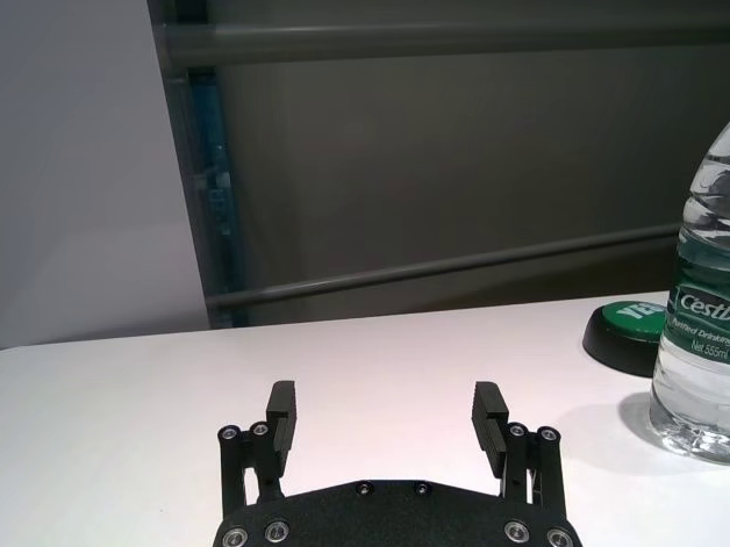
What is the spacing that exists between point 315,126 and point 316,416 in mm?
615

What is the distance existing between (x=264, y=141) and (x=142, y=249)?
0.40 metres

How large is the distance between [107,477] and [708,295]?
38.5 centimetres

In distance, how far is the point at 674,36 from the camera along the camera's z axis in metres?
0.77

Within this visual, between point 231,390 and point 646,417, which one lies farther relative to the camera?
point 231,390

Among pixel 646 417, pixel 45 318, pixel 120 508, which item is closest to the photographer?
pixel 120 508

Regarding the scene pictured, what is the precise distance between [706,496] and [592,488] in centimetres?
5.9

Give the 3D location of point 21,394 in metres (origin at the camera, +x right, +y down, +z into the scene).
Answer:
(-0.306, 0.108, 0.401)

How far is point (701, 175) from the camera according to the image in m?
0.25

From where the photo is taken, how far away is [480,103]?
0.87 m

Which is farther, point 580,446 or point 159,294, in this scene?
point 159,294

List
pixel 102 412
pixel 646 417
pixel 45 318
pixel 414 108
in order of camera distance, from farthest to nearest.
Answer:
pixel 414 108 > pixel 45 318 > pixel 102 412 > pixel 646 417

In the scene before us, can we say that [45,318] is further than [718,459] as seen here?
Yes

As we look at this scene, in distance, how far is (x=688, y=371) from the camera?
0.890 feet

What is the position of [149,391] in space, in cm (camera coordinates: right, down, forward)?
(-18.7, 10.3, 39.2)

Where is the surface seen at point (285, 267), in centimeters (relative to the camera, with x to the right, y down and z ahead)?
(-15.8, -1.2, 90.8)

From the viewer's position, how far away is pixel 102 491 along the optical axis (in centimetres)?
28.6

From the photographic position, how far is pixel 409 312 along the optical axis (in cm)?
101.0

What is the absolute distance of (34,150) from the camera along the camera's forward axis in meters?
0.43

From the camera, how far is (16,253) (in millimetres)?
460

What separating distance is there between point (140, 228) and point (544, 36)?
2.039 ft

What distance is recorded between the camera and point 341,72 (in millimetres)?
807

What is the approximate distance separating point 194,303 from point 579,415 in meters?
0.40
